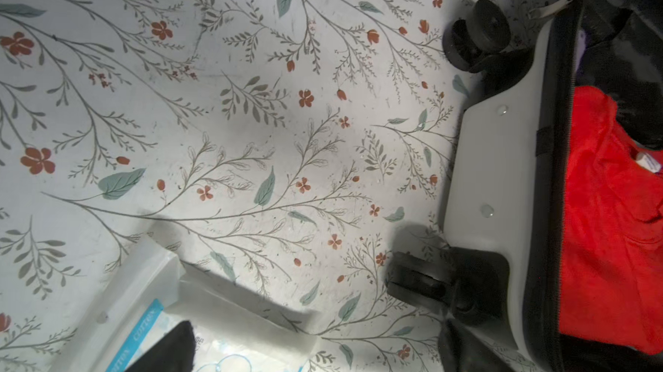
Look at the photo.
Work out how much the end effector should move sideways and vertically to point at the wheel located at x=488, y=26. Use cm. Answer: Right by 18.8 centimetres, then up by 11.7 centimetres.
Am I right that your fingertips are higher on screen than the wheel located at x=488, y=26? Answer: No.
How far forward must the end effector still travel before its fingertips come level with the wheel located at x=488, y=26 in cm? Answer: Roughly 25.1 centimetres.
